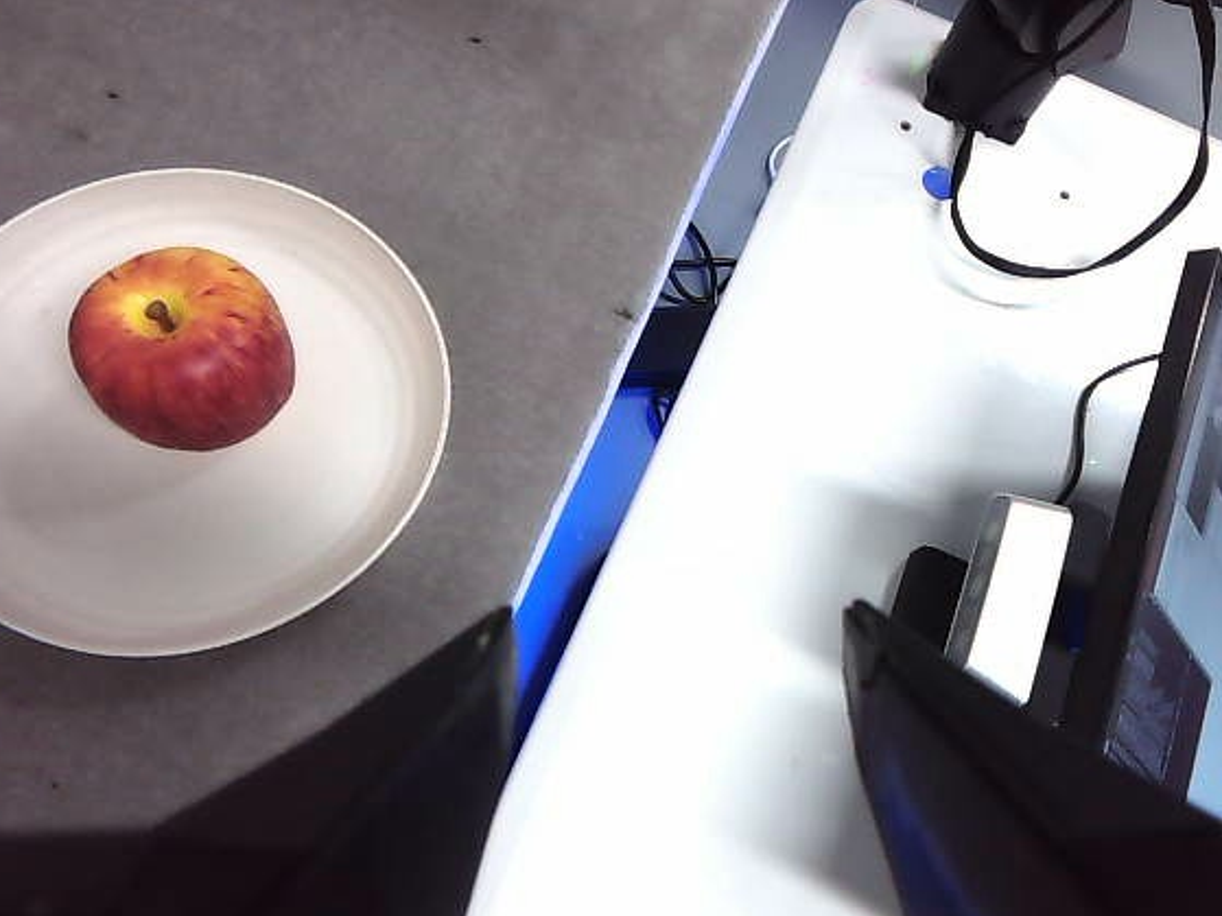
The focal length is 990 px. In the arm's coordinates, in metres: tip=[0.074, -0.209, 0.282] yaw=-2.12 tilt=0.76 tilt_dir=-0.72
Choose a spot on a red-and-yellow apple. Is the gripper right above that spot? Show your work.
Red-and-yellow apple: at (180, 342)
Spot straight below the gripper: (568, 777)
Offset right in the image: about -0.147 m
Offset up in the image: about 0.143 m
Image right, in the arm's axes = (cos(yaw), sin(yaw)) = (cos(-2.12), sin(-2.12)) = (-0.522, -0.853)
Image up, in the arm's axes = (-sin(yaw), cos(yaw)) = (0.853, -0.522)
Move = offset right * image right + offset up * image up = -0.147 * (-0.522, -0.853) + 0.143 * (0.853, -0.522) = (0.199, 0.051) m
New position = tip + move = (0.074, -0.209) + (0.199, 0.051) = (0.273, -0.158) m
Distance to move = sqrt(0.199^2 + 0.051^2) = 0.205 m
Lined up (within 0.02 m)? 0.205 >= 0.02, so no
